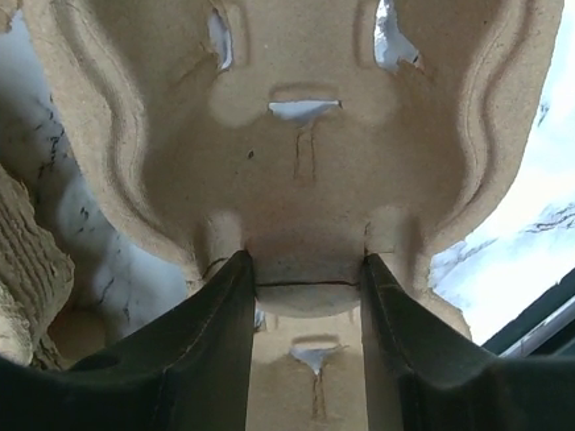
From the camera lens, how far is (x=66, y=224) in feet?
0.615

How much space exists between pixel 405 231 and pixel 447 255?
0.064m

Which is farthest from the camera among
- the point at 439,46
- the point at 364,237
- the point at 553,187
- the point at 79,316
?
the point at 79,316

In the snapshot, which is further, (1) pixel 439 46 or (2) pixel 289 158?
(2) pixel 289 158

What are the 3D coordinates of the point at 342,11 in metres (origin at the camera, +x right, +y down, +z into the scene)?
(0.015, -0.055, 0.137)

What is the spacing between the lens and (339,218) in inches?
5.65

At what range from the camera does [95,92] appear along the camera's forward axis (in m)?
0.110

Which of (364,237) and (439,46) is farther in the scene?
(364,237)

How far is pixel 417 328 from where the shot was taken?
0.087 meters

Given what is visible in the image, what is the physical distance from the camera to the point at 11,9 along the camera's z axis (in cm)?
14.0

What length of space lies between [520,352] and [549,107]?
135 millimetres

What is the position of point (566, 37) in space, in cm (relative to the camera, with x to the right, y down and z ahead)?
(8.2, -5.3, 14.3)

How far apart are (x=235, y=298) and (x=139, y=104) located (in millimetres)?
48

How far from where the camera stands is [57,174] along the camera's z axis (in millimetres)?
175

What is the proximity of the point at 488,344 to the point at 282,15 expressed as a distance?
17.7 cm

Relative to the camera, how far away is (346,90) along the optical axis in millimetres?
151

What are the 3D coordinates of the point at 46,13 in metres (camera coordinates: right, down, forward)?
(-0.045, -0.038, 0.099)

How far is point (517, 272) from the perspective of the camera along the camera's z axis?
202mm

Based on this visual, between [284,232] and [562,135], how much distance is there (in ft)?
0.326

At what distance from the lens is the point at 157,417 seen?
0.067 metres

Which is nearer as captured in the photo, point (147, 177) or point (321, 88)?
point (147, 177)

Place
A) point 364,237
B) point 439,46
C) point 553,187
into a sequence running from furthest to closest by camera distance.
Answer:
1. point 553,187
2. point 364,237
3. point 439,46

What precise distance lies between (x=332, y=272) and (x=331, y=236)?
10 mm
